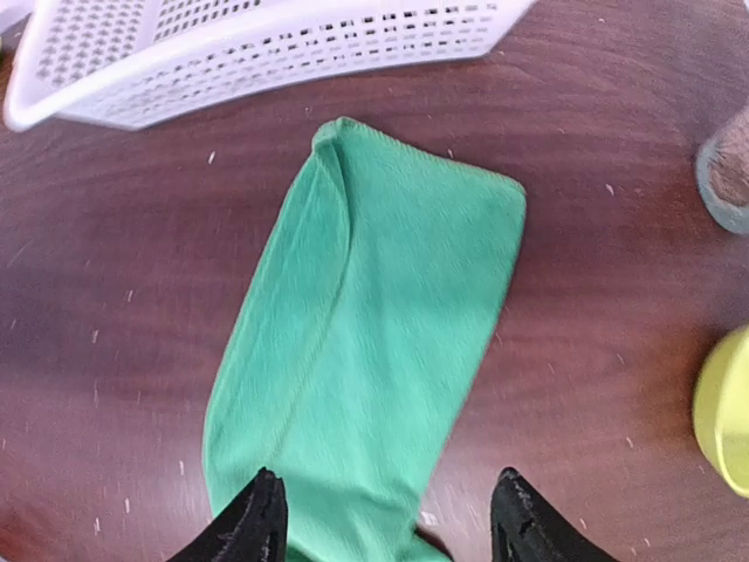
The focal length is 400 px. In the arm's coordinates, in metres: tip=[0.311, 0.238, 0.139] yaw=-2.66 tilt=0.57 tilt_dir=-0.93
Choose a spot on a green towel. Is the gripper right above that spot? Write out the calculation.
Green towel: pixel (365, 327)
Where the gripper would land: (408, 409)
Gap right in the picture ≈ -0.023 m
Gap up in the picture ≈ 0.047 m
Picture right, in the arm's axes = (cos(yaw), sin(yaw)) = (cos(-2.66), sin(-2.66)) = (-0.886, -0.463)
Picture up, in the arm's axes = (-sin(yaw), cos(yaw)) = (0.463, -0.886)
Move = gap right * picture right + gap up * picture up = -0.023 * (-0.886, -0.463) + 0.047 * (0.463, -0.886) = (0.042, -0.031) m
Goal = tip + move = (0.311, 0.238) + (0.042, -0.031) = (0.353, 0.207) m
Distance to move = sqrt(0.042^2 + (-0.031)^2) = 0.052 m
Lined up (within 0.02 m)? 0.052 >= 0.02, so no
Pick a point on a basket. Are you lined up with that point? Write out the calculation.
Basket: pixel (115, 63)
Where the gripper would land: (408, 409)
Gap right in the picture ≈ -0.133 m
Gap up in the picture ≈ 0.170 m
Picture right, in the arm's axes = (cos(yaw), sin(yaw)) = (cos(-2.66), sin(-2.66)) = (-0.886, -0.463)
Picture up, in the arm's axes = (-sin(yaw), cos(yaw)) = (0.463, -0.886)
Move = gap right * picture right + gap up * picture up = -0.133 * (-0.886, -0.463) + 0.170 * (0.463, -0.886) = (0.197, -0.089) m
Goal = tip + move = (0.311, 0.238) + (0.197, -0.089) = (0.508, 0.149) m
Distance to move = sqrt(0.197^2 + (-0.089)^2) = 0.216 m
Lined up (within 0.02 m)? 0.216 >= 0.02, so no
